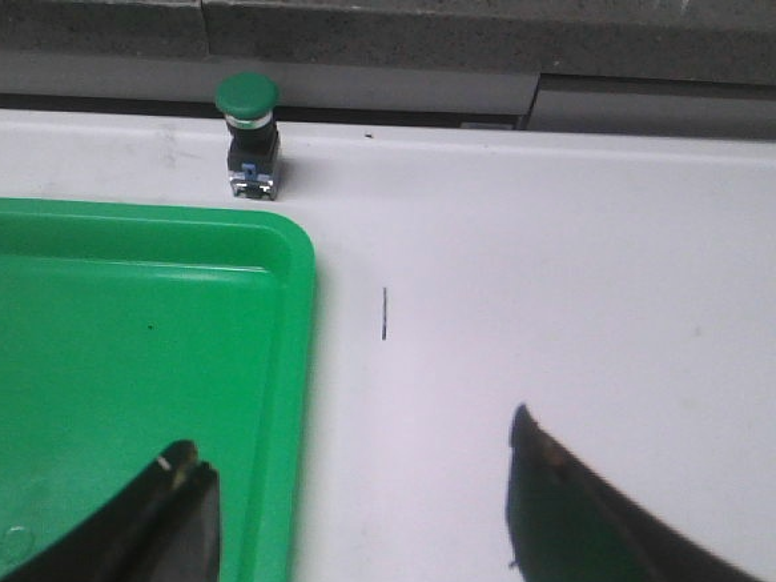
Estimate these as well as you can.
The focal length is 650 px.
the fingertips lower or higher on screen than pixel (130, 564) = higher
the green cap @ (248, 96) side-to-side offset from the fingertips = left 6.3 cm
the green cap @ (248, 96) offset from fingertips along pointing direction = 30.7 cm
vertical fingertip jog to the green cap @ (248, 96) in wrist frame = up 4.9 cm
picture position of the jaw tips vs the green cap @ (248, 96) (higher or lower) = lower
